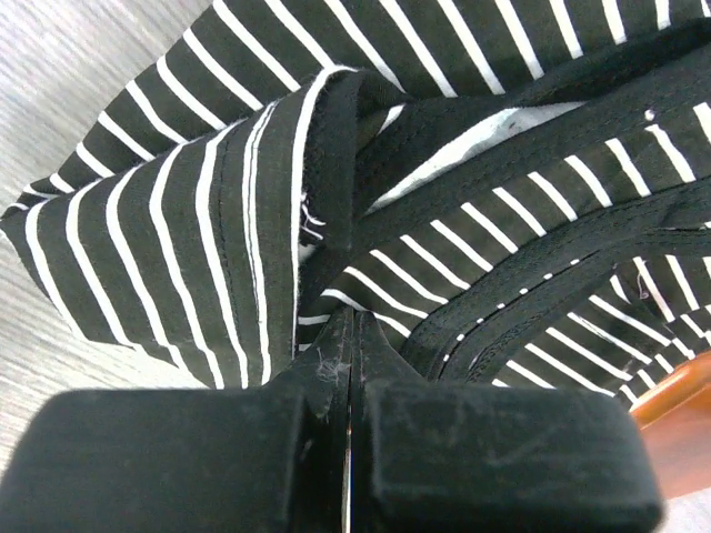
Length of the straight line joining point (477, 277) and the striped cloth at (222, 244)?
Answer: 78 mm
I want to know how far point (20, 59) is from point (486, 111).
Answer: 110 mm
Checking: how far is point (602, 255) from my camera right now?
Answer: 139 mm
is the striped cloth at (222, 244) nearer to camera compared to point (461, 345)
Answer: Yes
